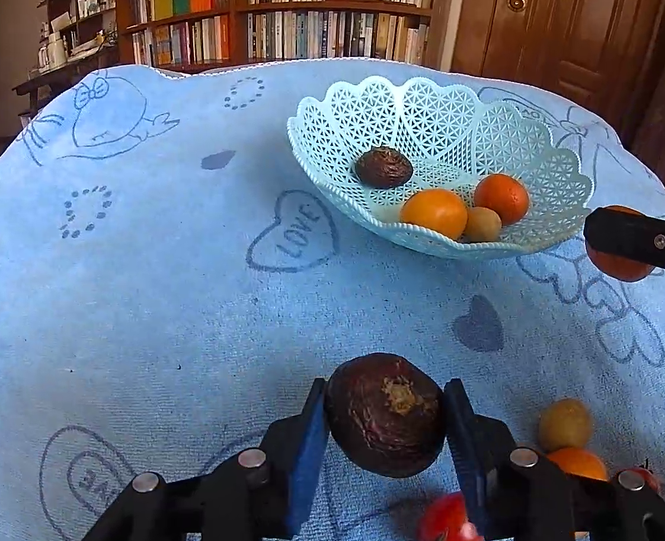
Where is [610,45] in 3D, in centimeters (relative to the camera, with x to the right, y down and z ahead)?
(99.1, -89.8, 87.8)

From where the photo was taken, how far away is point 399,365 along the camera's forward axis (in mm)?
109

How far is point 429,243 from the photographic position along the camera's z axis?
17.1cm

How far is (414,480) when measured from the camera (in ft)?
0.425

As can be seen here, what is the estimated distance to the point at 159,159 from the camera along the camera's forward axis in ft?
1.022

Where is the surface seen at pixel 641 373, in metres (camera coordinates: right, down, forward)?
(0.186, 0.060, 0.156)

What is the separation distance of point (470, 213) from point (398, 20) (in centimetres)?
120.8

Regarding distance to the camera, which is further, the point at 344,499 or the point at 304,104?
the point at 304,104

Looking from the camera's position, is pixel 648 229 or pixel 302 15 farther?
pixel 302 15

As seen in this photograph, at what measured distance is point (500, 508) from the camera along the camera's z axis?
5.6 centimetres

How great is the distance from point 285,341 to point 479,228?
140 millimetres

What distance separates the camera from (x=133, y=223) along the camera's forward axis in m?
0.244

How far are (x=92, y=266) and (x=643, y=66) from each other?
1.661 m

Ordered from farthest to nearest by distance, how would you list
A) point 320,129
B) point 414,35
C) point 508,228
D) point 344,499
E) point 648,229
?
point 414,35 > point 320,129 > point 508,228 > point 344,499 > point 648,229

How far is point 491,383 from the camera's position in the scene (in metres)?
0.161

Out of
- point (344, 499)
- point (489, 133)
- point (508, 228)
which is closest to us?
point (344, 499)

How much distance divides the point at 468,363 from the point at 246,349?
0.111 m

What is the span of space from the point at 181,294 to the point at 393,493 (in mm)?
154

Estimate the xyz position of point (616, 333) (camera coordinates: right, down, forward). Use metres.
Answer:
(0.180, 0.038, 0.178)

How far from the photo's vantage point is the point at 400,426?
0.308 ft

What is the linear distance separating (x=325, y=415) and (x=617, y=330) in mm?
200

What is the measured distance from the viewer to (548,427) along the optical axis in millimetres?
128

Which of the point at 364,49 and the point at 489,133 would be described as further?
the point at 364,49
